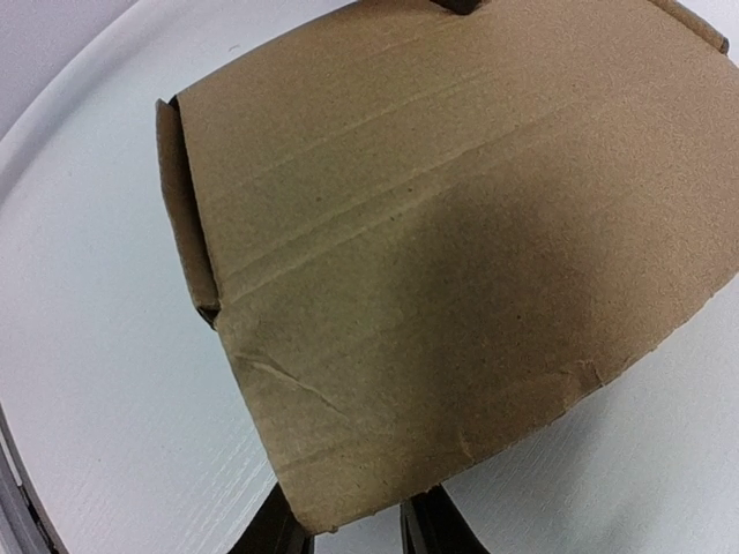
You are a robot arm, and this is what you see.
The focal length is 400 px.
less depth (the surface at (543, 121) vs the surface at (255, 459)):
surface at (543, 121)
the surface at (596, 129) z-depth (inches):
3.1
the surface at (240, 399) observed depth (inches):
4.9
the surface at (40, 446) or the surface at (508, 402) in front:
surface at (508, 402)
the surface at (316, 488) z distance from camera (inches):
2.5
